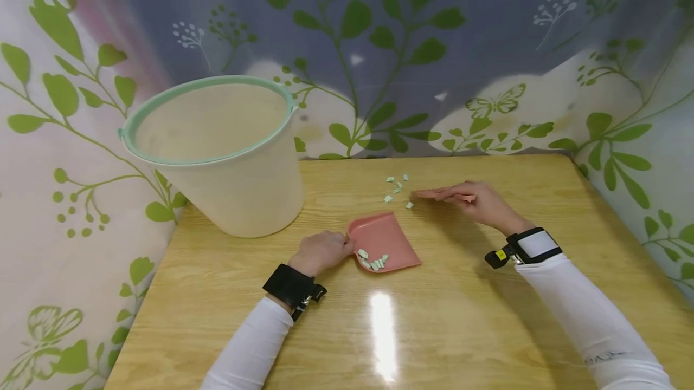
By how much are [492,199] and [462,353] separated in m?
0.285

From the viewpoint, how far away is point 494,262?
47.3 centimetres

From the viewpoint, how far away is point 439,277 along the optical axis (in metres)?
0.531

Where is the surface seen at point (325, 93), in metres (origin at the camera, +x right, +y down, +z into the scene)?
(-0.044, -0.235, 0.566)

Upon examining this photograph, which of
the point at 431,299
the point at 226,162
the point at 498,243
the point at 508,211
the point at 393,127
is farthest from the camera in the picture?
the point at 393,127

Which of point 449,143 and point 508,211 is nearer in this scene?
point 508,211

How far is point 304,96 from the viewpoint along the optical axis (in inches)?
22.61

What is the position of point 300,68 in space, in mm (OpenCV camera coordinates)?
(-88, -268, 521)

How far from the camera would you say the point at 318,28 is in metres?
0.454

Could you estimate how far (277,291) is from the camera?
40.7 cm

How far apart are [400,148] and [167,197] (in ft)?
1.837

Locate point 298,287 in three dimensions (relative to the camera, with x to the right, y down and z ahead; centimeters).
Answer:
(-7.4, 15.7, 41.8)

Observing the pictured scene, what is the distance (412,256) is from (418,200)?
0.165 meters

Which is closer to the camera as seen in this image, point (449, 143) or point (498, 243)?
point (498, 243)

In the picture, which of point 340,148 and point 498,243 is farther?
point 340,148

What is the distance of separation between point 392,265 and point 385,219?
0.117 metres

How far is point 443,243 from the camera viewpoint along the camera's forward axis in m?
0.578

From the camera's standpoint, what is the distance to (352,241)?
1.785ft

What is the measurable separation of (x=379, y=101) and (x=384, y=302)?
456 mm

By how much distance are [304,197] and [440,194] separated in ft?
1.022

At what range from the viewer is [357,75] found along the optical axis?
535mm

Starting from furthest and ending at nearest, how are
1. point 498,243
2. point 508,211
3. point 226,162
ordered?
1. point 498,243
2. point 508,211
3. point 226,162

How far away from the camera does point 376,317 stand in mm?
483
